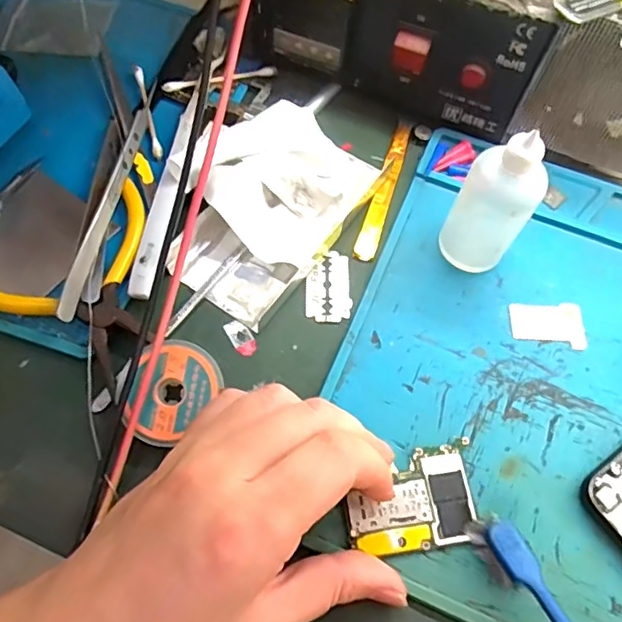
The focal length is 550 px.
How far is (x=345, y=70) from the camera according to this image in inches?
12.72

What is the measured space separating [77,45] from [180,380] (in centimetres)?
24.9

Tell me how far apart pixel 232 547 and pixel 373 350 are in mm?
127

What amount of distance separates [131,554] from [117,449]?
0.06m

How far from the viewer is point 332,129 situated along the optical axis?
0.33 metres

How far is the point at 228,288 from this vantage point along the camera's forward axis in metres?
0.29

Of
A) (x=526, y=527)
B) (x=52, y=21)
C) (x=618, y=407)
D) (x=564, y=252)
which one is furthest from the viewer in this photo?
(x=52, y=21)

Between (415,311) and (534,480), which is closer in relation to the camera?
(534,480)

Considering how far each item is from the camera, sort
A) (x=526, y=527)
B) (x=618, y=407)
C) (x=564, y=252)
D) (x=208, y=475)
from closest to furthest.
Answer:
(x=208, y=475), (x=526, y=527), (x=618, y=407), (x=564, y=252)

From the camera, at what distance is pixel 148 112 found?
319 mm

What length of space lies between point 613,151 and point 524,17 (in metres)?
0.10

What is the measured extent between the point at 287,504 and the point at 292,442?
0.075ft

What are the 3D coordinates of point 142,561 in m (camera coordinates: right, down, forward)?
(-0.054, 0.081, 0.178)

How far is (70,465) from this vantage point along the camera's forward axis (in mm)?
238

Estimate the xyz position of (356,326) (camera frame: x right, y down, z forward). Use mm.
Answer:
(23, 8, 277)

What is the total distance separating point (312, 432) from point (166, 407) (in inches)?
3.14

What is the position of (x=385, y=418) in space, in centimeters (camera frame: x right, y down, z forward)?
(3.5, 4.9, 25.5)

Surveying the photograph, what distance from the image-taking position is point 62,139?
318 millimetres

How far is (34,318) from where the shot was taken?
0.27 m

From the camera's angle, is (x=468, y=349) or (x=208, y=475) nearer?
(x=208, y=475)

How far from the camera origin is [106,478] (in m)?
0.23

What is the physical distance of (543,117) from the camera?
0.31 meters

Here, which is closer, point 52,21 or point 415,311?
point 415,311
